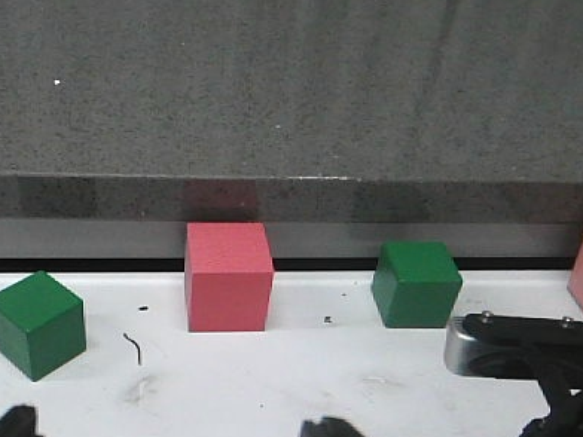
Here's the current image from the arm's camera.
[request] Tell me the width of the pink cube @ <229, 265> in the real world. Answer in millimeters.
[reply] 62
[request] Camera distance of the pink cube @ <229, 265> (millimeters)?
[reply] 517
